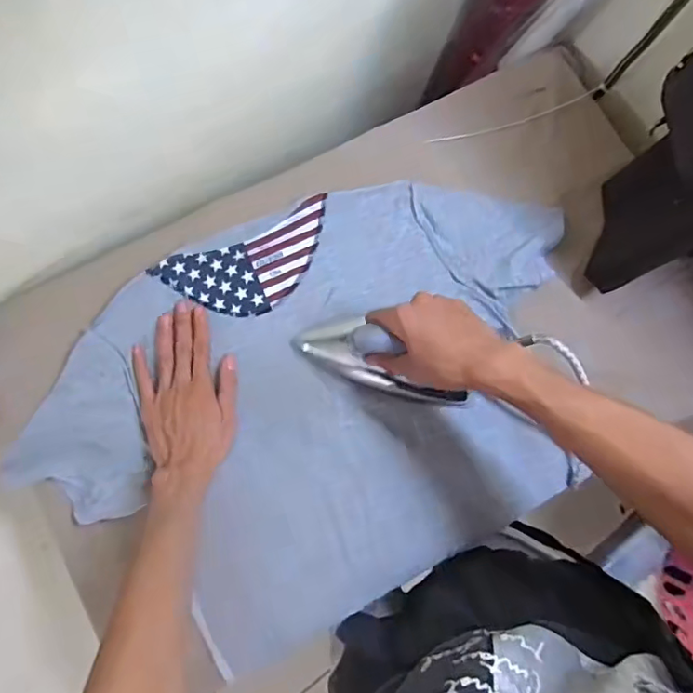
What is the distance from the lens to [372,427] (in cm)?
61.1

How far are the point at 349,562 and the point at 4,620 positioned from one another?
2.213 ft

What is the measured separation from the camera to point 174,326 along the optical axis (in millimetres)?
606

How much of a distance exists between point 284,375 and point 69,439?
0.241 m

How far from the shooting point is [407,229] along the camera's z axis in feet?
2.114

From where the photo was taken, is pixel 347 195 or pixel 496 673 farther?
pixel 347 195

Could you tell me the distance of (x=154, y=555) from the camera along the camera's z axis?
0.448 meters

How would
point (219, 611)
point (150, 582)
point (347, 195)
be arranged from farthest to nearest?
point (347, 195)
point (219, 611)
point (150, 582)

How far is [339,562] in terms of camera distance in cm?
59.2

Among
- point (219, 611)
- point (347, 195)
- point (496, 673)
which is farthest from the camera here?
point (347, 195)

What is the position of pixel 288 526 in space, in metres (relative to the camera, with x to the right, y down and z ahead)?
(-0.063, 0.190, 0.585)

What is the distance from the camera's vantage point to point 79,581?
1.913 feet

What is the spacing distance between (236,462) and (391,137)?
459mm

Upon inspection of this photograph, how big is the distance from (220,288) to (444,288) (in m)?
0.261

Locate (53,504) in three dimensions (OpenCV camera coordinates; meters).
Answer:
(-0.311, 0.167, 0.568)

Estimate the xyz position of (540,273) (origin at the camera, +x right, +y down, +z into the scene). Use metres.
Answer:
(0.228, -0.088, 0.653)

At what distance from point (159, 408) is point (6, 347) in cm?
21.9

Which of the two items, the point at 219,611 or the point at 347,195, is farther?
the point at 347,195

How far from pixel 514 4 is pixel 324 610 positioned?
0.746 m

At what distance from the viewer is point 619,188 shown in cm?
59.1

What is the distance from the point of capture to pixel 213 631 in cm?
56.0

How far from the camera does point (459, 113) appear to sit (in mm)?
703

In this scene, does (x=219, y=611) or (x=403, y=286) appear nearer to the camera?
(x=219, y=611)
